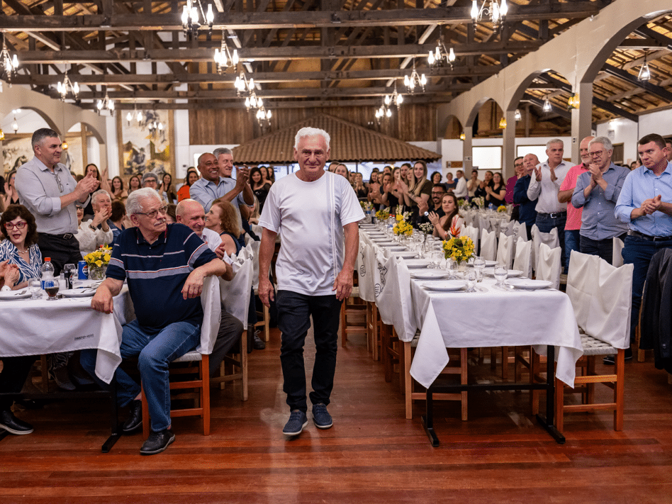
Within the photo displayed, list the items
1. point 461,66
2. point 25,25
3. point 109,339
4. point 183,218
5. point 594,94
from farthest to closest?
point 594,94 > point 461,66 > point 25,25 > point 183,218 > point 109,339

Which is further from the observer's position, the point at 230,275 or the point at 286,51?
the point at 286,51

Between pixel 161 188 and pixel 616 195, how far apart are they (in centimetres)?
747

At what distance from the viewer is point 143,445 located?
311 cm

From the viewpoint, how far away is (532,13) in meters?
9.47

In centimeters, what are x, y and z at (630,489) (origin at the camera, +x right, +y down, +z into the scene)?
(126, 101, 263)

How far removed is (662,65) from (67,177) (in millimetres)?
14238

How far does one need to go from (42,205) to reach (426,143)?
17.2 m

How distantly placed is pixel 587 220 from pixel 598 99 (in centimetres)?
1485

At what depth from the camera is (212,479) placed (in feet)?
9.20

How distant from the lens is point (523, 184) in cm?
700

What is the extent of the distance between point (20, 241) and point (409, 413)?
2557 mm

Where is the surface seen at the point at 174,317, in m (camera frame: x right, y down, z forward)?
(-0.88, 0.36, 3.34)

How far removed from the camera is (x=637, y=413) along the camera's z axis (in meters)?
3.54

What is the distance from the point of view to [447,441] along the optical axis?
3.17 metres

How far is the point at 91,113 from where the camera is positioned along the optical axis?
18672 mm

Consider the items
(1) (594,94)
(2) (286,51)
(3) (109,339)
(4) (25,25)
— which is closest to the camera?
(3) (109,339)

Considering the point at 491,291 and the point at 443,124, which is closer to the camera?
the point at 491,291

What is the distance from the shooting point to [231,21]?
948 cm

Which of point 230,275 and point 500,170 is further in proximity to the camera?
point 500,170

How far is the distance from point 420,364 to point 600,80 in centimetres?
1625

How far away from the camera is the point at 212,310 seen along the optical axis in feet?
10.9

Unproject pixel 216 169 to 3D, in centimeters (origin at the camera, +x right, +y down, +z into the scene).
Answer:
(-100, -69, 516)
